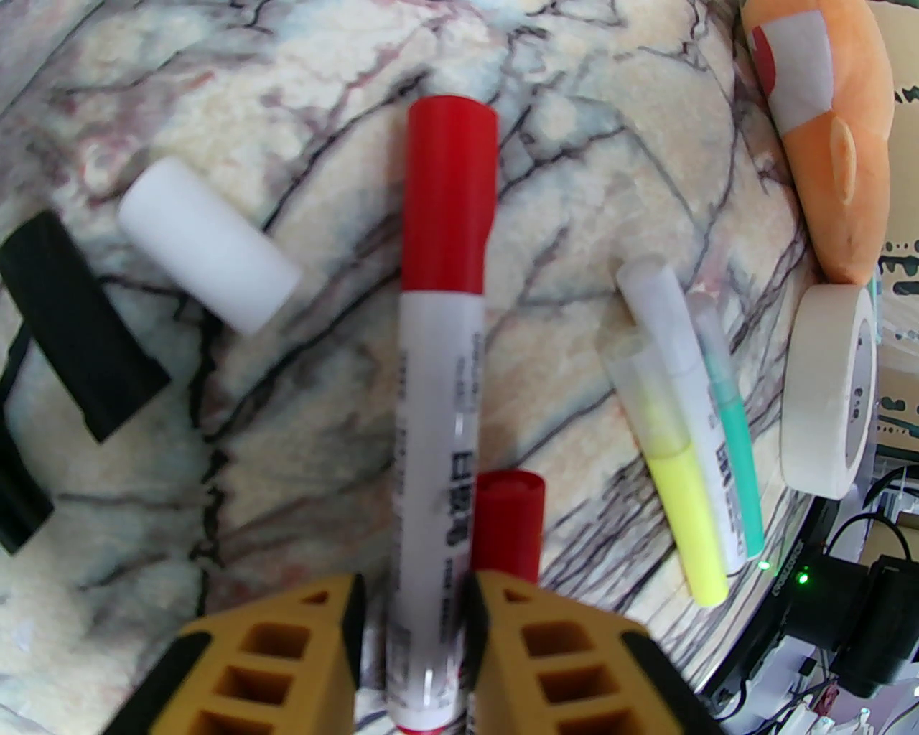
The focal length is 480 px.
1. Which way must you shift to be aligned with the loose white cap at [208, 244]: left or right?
Left
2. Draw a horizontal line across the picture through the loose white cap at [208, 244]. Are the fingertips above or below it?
Below
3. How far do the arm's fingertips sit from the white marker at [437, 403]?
Approx. 4 centimetres
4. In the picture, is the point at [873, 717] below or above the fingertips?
Below
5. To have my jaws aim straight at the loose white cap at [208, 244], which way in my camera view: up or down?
Up
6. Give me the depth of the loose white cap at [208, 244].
Approx. 7 centimetres
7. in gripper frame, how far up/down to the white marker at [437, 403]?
4 centimetres up
